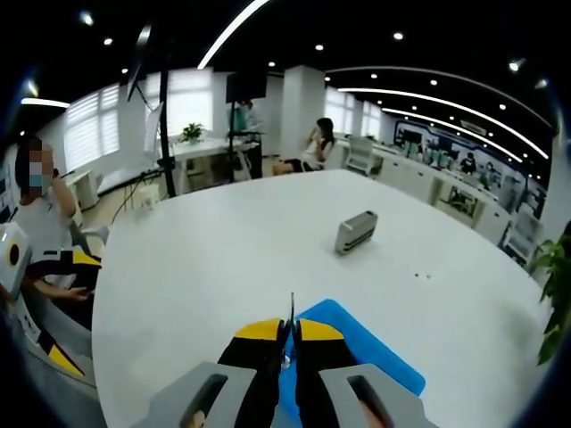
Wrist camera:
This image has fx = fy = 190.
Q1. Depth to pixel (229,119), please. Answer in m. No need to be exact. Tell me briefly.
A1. Measured from the camera, pixel (229,119) is 1.5 metres away.

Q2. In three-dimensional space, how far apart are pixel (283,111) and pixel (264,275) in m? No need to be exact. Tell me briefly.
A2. As the crow flies, pixel (283,111) to pixel (264,275) is 4.5 metres.

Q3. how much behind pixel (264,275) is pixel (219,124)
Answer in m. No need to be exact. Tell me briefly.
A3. Depth-wise, pixel (219,124) exceeds pixel (264,275) by 3.5 metres.

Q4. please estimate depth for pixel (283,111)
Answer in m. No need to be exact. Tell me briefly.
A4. The picture puts pixel (283,111) at a depth of 3.8 metres.

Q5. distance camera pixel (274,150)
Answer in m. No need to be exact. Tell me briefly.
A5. The camera depth at pixel (274,150) is 4.8 metres.

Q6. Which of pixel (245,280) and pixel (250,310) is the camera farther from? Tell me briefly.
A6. For pixel (245,280) versus pixel (250,310), the deeper object is pixel (245,280).

